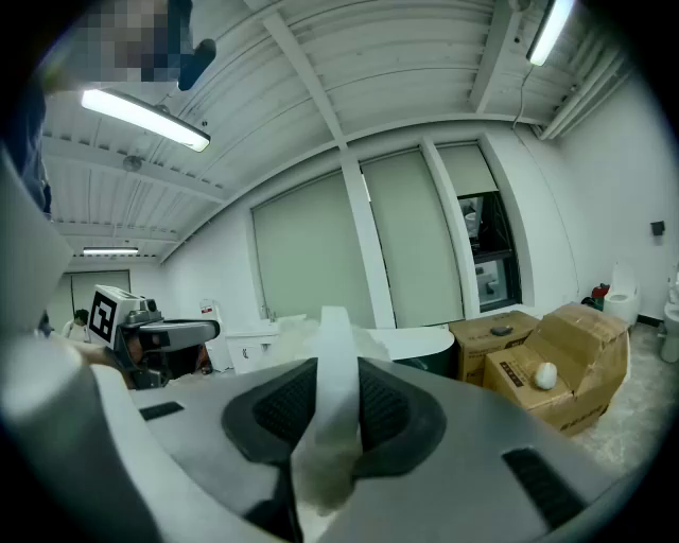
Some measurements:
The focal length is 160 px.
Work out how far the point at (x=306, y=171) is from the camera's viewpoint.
169.0 centimeters.
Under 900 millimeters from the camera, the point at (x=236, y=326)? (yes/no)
No.
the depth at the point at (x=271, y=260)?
202.1 centimeters.
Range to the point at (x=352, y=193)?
158.6 centimeters.
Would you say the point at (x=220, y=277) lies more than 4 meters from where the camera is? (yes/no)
No.
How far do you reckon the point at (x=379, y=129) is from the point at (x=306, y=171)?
93.9 centimeters.
